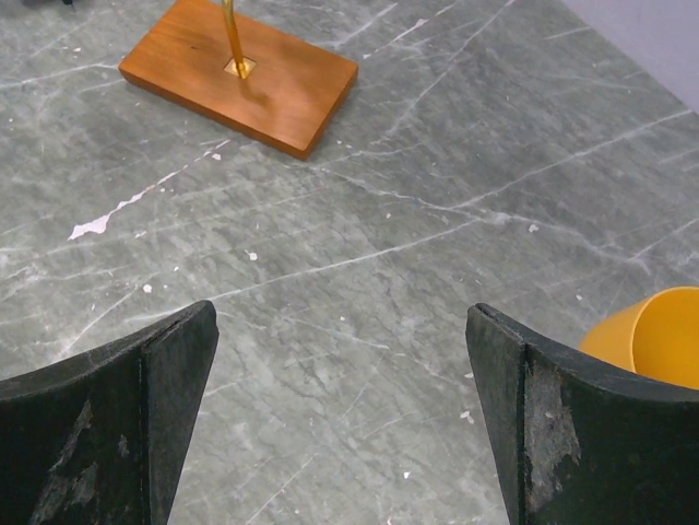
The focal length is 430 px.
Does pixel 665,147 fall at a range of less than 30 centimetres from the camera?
no
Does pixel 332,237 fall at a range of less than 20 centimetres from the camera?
no
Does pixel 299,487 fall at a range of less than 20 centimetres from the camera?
no
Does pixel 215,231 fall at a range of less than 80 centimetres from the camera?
yes
